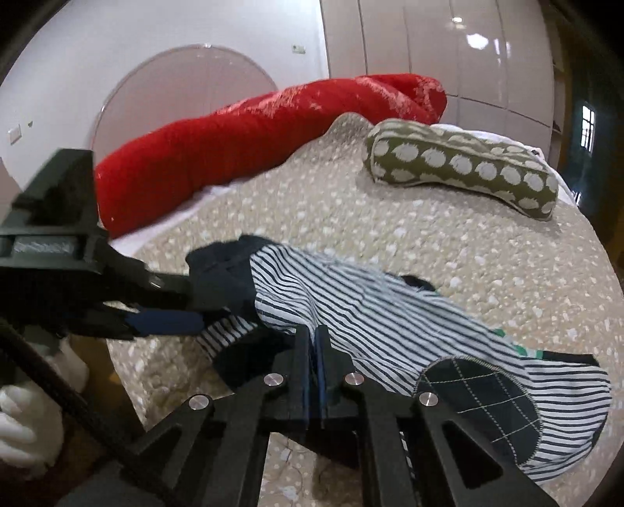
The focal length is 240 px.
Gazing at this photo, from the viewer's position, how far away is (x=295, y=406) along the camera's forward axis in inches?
2.72

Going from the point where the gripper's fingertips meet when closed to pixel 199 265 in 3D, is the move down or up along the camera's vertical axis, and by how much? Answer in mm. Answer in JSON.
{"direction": "up", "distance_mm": 38}

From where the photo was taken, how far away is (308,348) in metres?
0.104

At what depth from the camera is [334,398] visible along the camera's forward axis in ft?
0.240

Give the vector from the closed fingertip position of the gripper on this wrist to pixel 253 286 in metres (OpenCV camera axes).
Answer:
(-0.042, -0.022, 0.048)

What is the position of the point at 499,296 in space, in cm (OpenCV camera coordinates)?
(20.4, 3.1, 19.3)

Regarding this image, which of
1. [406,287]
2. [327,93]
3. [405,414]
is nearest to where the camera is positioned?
[405,414]

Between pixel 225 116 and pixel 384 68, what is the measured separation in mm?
1981

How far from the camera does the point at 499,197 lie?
12.79 inches

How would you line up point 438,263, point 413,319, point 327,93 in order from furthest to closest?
1. point 327,93
2. point 438,263
3. point 413,319

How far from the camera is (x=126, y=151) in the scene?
0.341 m

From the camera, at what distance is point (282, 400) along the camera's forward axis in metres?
0.072

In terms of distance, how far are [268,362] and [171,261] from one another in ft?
0.750

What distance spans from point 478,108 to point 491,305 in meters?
2.043

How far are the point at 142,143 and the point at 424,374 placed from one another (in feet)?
1.885

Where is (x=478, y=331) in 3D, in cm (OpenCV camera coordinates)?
(13.3, 4.9, 14.7)

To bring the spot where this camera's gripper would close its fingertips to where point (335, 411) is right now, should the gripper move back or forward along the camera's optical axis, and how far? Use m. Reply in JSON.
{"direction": "back", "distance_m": 0.061}

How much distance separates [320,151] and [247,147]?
7.24 inches

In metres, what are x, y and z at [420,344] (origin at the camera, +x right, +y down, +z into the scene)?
(0.082, 0.056, 0.155)

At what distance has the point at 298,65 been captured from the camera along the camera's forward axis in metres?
1.538

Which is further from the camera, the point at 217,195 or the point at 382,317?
the point at 217,195

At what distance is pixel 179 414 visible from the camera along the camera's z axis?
0.056 m

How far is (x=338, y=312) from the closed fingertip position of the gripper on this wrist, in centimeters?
5.5

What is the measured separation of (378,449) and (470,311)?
0.197 metres

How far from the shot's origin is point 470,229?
283mm

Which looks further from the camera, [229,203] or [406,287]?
[229,203]
